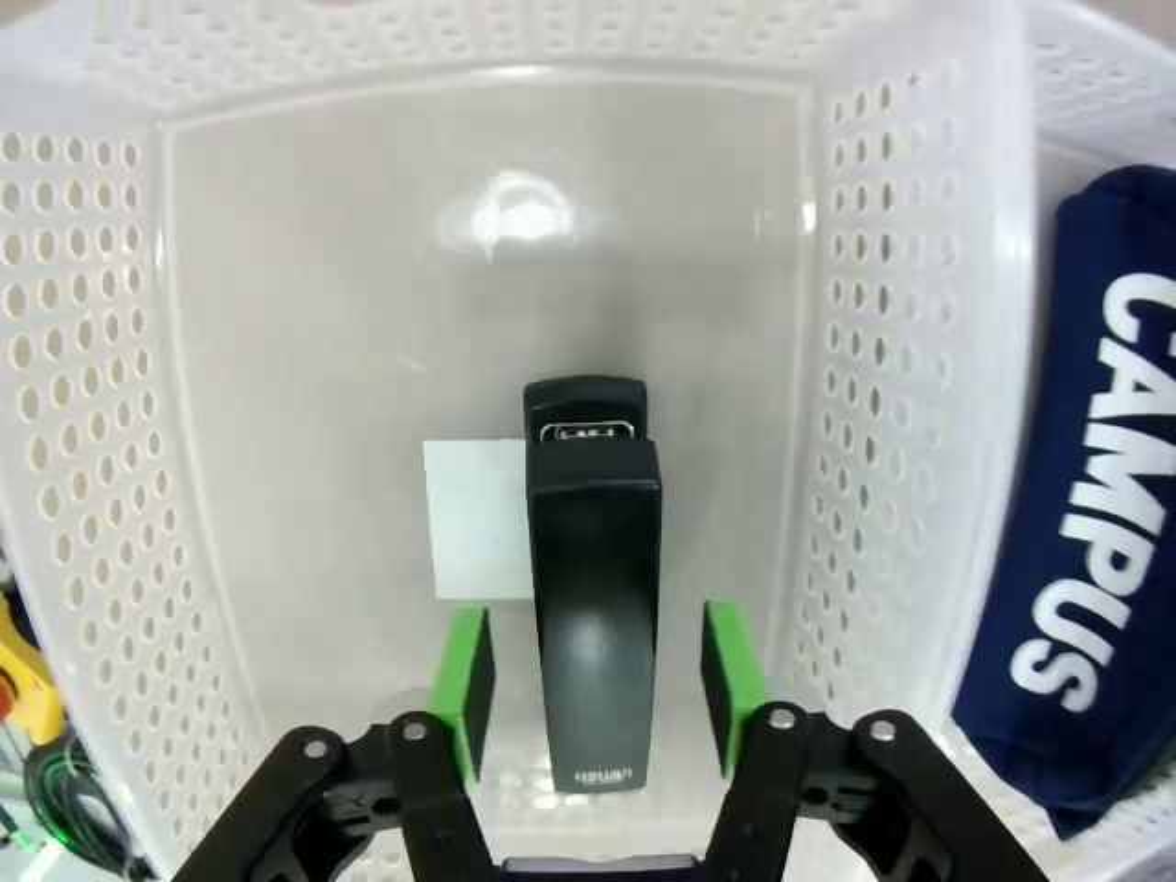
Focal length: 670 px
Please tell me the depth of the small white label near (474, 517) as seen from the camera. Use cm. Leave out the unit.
19.0
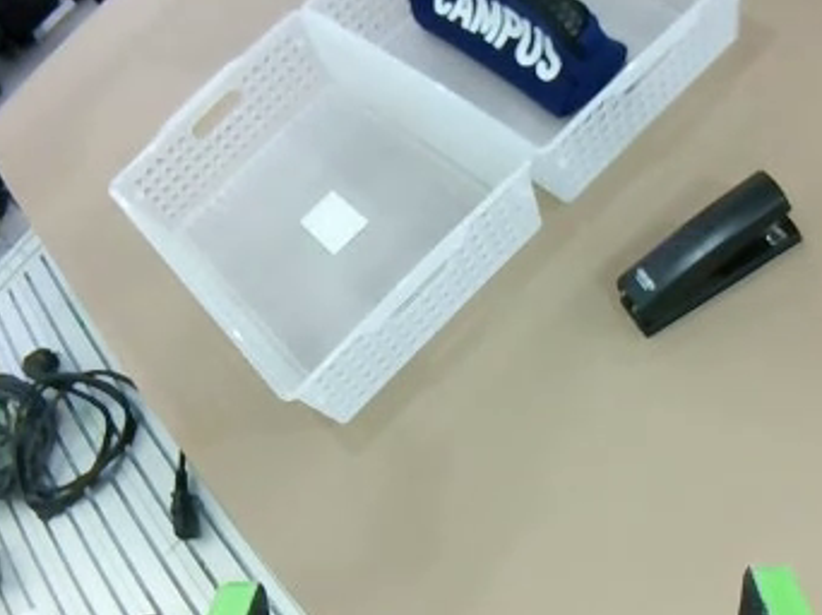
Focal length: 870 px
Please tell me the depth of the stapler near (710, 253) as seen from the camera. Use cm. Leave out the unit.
49.7
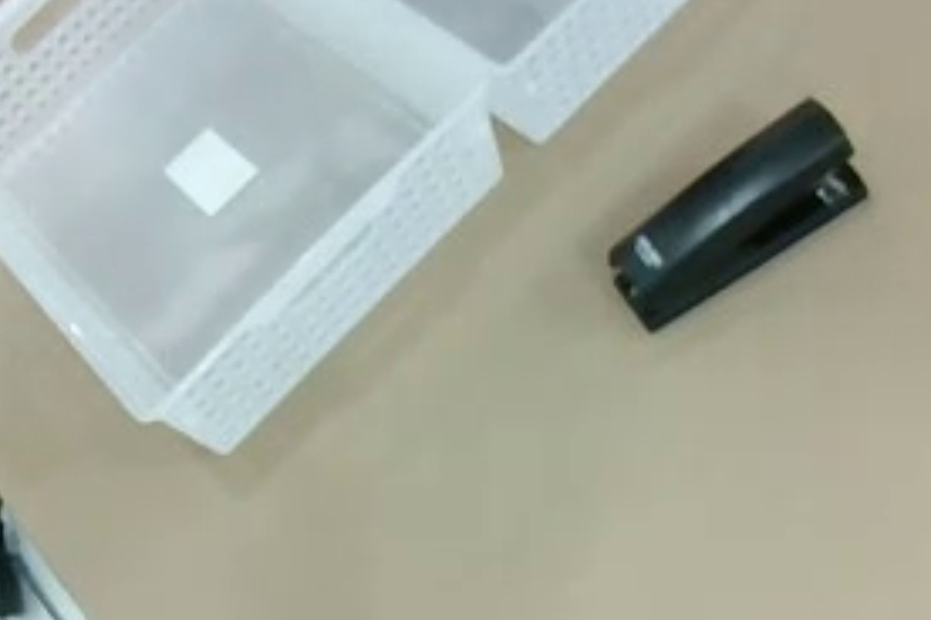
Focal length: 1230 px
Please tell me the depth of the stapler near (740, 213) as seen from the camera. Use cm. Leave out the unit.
49.7
